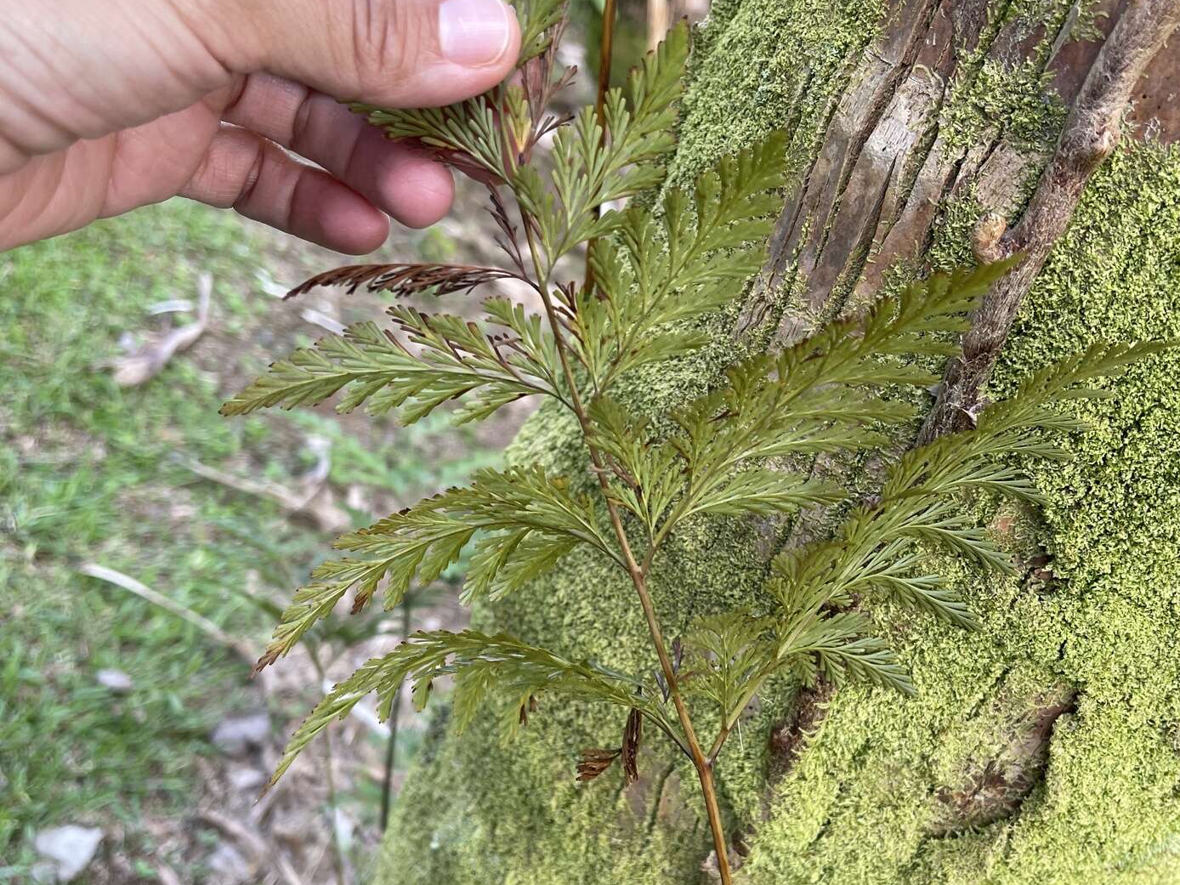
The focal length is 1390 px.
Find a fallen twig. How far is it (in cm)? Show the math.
Location: (171, 609)
Opposite edges: (79, 565), (257, 655)
Size in the image = √((257 − 79)² + (655 − 565)²) = 199 px
Real size ≈ 12.0 cm
Distance from the camera = focal length × real size / size in the image = 1390 × 12.0 / 199 = 83.8 cm
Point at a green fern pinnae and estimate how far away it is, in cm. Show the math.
Location: (479, 683)
Opposite edges: (326, 694), (649, 680)
Size in the image = √((649 − 326)² + (694 − 680)²) = 323 px
Real size ≈ 7.2 cm
Distance from the camera = focal length × real size / size in the image = 1390 × 7.2 / 323 = 31.0 cm
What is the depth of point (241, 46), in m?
0.345
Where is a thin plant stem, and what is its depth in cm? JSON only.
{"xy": [679, 705], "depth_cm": 30.5}
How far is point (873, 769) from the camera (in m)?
0.339
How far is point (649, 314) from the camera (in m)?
0.297
